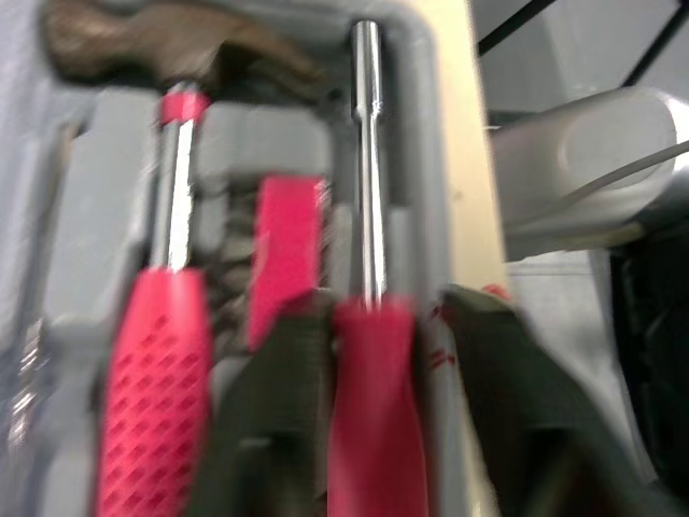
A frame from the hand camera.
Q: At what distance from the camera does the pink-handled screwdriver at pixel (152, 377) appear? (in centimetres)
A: 9.3 cm, roughly.
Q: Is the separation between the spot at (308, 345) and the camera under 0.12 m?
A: Yes.
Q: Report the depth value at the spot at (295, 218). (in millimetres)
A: Roughly 107 mm from the viewpoint.
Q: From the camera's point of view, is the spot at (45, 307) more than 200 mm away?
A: No.
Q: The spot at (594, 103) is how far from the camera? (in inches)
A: Roughly 9.5 in.
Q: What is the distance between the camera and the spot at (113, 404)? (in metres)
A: Depth: 0.091 m.
